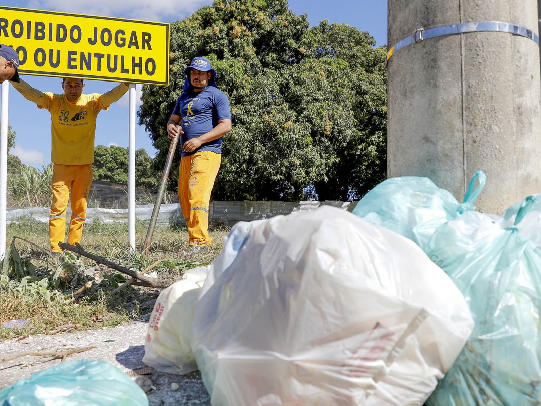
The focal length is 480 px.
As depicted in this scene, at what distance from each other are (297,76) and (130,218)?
8.95 m

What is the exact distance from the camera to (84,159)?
444cm

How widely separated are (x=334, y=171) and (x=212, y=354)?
1277 cm

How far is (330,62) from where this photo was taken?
46.9 feet

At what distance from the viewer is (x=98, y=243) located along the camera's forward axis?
5733 mm

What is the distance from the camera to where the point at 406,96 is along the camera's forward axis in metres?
2.11

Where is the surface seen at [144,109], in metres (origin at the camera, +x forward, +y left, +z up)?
(13.12, 3.44, 2.53)

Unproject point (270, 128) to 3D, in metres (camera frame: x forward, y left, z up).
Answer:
(11.71, 0.01, 1.79)

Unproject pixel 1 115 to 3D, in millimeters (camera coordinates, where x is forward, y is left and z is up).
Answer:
(4120, 2326, 752)

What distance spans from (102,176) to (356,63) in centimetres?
2580

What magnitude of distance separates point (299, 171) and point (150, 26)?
751 centimetres

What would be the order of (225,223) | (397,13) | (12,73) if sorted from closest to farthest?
(397,13) < (12,73) < (225,223)

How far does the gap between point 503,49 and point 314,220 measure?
123 cm

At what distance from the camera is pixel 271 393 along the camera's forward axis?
1184 mm

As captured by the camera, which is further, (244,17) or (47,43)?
(244,17)

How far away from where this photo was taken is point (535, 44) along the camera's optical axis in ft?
6.84

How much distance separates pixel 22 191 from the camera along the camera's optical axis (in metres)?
11.0

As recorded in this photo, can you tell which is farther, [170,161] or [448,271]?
[170,161]

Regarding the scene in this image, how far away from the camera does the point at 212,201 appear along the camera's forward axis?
12902 mm

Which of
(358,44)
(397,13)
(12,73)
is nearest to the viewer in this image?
(397,13)

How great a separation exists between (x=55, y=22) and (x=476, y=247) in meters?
4.27

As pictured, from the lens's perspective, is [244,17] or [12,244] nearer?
[12,244]

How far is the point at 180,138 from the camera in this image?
185 inches
